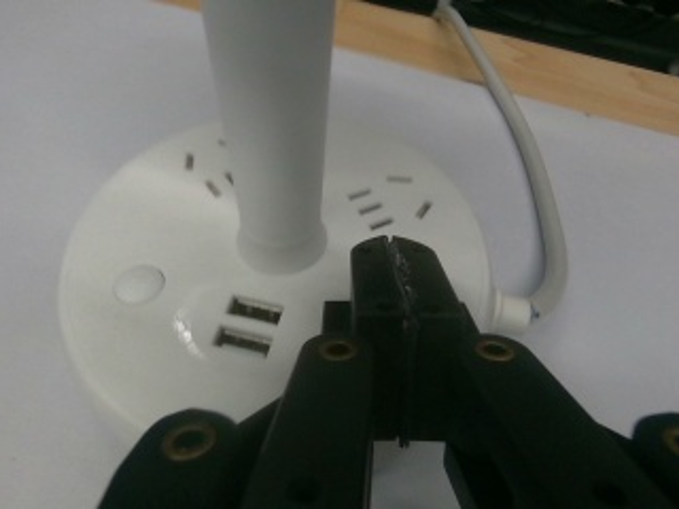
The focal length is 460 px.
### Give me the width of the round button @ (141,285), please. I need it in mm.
11 mm

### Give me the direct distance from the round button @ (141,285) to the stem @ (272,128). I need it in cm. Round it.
6 cm

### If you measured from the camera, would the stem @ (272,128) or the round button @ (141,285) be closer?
the stem

